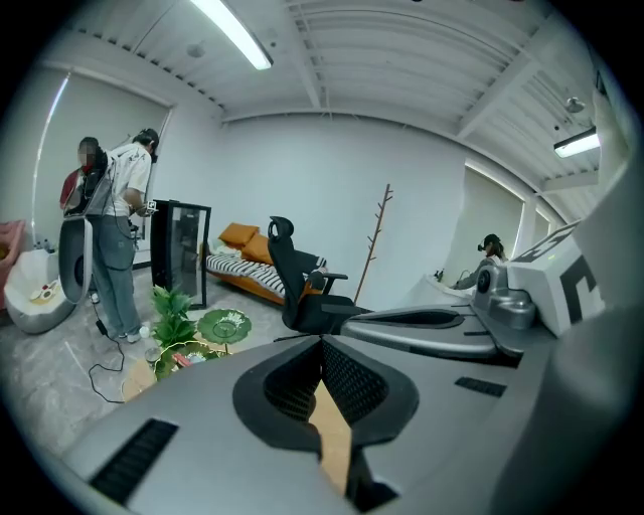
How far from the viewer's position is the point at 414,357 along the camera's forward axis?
0.066 meters

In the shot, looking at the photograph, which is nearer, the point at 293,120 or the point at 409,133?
the point at 409,133

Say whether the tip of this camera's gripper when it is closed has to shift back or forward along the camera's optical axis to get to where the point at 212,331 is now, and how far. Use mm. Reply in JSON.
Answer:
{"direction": "forward", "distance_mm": 283}

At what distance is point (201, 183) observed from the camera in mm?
2252

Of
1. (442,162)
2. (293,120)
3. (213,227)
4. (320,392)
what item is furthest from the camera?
(213,227)

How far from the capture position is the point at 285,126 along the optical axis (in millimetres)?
1896

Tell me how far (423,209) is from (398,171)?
575 mm

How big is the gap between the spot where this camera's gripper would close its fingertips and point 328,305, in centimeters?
83.7

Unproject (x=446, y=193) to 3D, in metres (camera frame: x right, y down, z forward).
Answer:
(1.642, -0.843, 1.557)

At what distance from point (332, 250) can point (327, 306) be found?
121.8 cm

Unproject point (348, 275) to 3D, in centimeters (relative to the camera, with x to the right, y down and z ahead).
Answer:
(39.1, 23.0, 204.2)

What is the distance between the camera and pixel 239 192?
2.215m

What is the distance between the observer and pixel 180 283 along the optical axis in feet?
3.935

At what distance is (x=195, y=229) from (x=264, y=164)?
151.3cm

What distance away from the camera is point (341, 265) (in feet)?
6.711

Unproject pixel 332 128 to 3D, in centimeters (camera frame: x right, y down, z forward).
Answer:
(17.7, -183.5, 175.5)

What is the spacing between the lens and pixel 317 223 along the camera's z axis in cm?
202.7

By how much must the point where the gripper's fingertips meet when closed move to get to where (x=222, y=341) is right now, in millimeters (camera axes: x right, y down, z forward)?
(-295, 193, 263)

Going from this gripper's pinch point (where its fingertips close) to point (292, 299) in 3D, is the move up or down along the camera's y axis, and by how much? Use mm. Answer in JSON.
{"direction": "down", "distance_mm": 213}

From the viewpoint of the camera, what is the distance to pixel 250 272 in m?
1.702

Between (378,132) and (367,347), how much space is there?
245.4 centimetres

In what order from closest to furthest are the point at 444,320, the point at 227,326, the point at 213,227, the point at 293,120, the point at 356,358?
the point at 356,358
the point at 444,320
the point at 227,326
the point at 293,120
the point at 213,227

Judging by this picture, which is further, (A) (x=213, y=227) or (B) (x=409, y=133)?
(A) (x=213, y=227)

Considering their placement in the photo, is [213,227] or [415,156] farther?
[213,227]

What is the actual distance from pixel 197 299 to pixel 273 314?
2.843 feet

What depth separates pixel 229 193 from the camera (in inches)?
88.94

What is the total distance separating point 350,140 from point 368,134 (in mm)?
263
